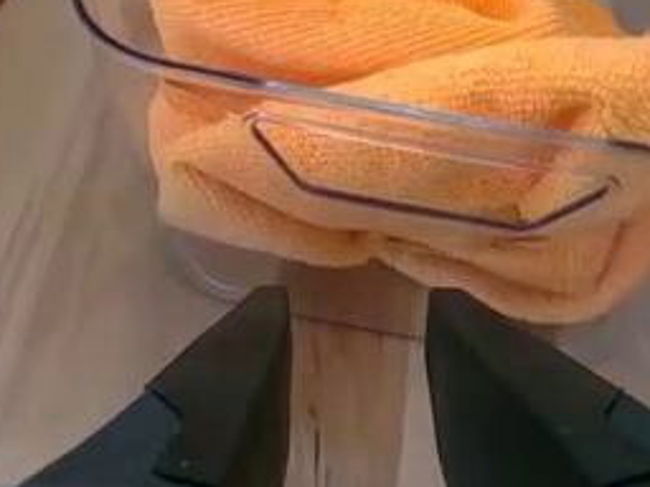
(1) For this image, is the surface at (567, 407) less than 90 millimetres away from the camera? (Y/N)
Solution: Y.
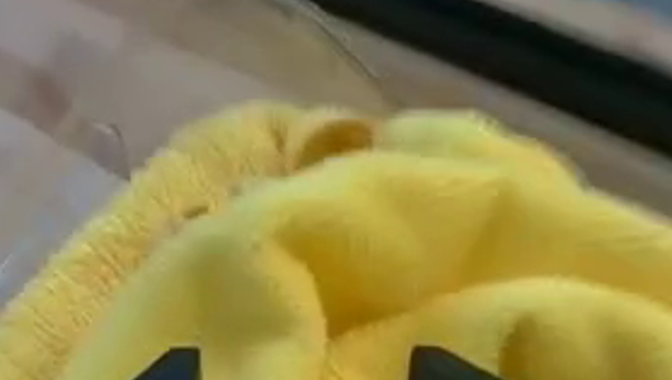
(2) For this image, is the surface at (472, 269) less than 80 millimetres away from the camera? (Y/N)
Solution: N.
